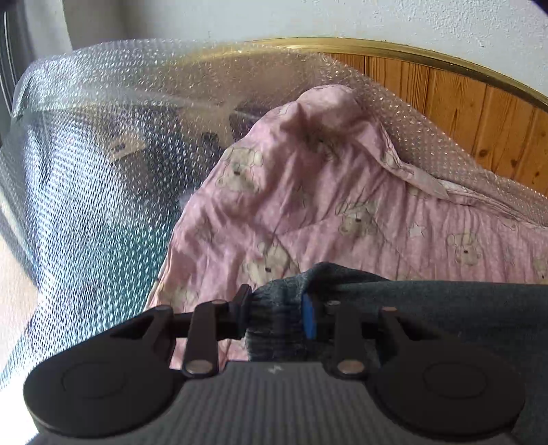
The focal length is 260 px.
The spot at pixel (180, 268) and the spot at pixel (164, 28): distance? I need it in inches.
17.4

What's the distance between the spot at pixel (343, 125) and the spot at pixel (133, 149)? I need it in inches.
12.1

Farther one, the spot at pixel (164, 28) or the spot at pixel (126, 314)?
spot at pixel (164, 28)

Tell me the distance from the viewpoint to the spot at pixel (324, 105). I need it in inches.
10.9

Of the spot at pixel (171, 37) and the spot at pixel (180, 268), which has the smaller depth?
spot at pixel (180, 268)

Is the camera more than 8 inches away from the spot at pixel (343, 125)? Answer yes or no.
Yes

Depth of the spot at pixel (133, 149) from the viewer? I need it in inches.
13.2

